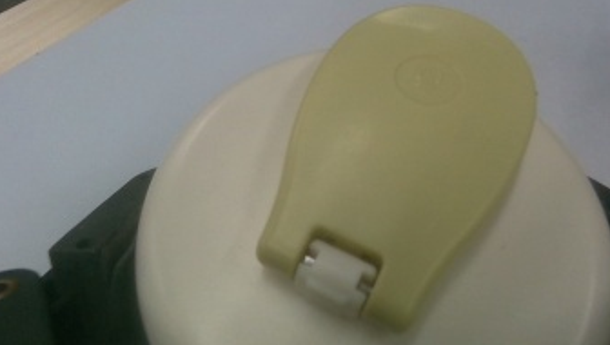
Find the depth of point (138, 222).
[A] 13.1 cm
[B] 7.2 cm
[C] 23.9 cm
B
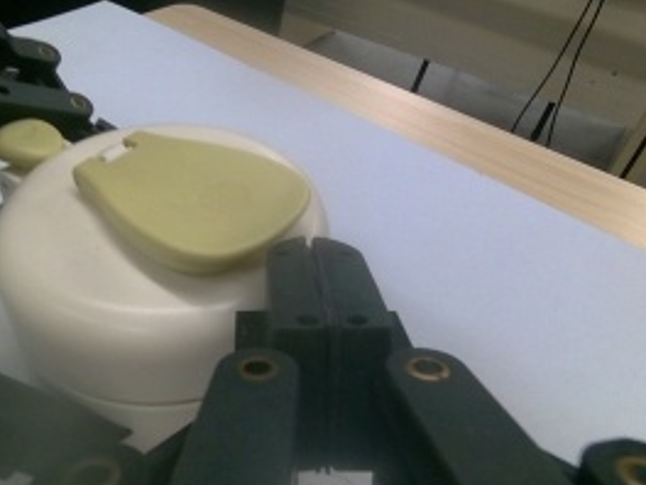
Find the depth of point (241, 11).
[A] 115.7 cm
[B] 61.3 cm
A
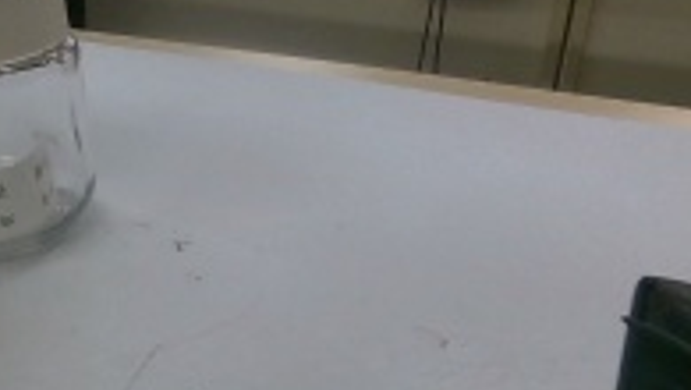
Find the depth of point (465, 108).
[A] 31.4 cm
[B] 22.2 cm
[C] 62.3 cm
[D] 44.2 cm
D
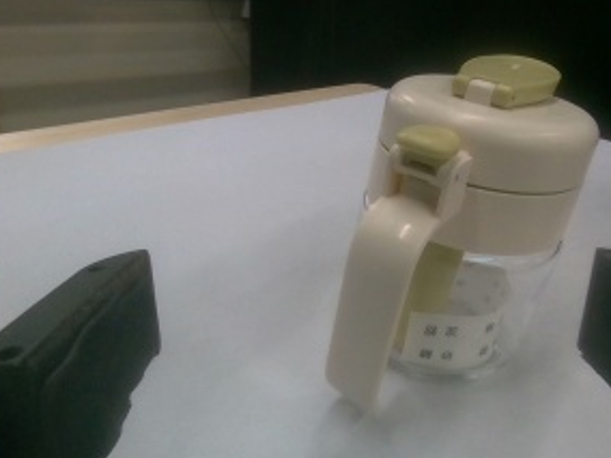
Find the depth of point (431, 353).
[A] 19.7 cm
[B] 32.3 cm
A
